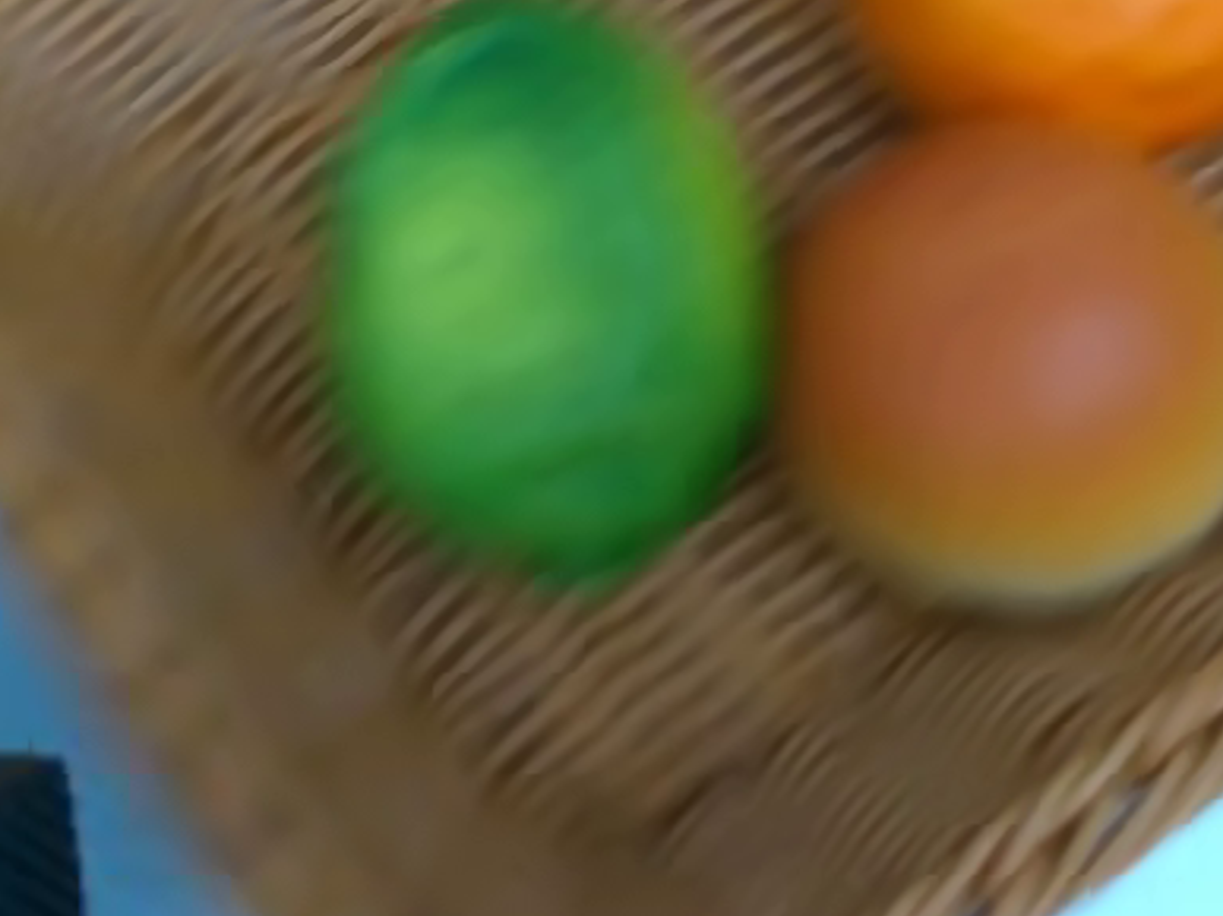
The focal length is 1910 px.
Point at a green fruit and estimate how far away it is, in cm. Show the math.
Location: (545, 282)
Edge pixels: (327, 284), (763, 284)
Size in the image = 763 - 327 = 436 px
True size: about 6.0 cm
Distance from the camera = focal length * true size / size in the image = 1910 * 6.0 / 436 = 26.3 cm
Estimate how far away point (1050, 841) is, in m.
0.236
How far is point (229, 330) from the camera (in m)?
0.303
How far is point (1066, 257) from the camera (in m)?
0.255
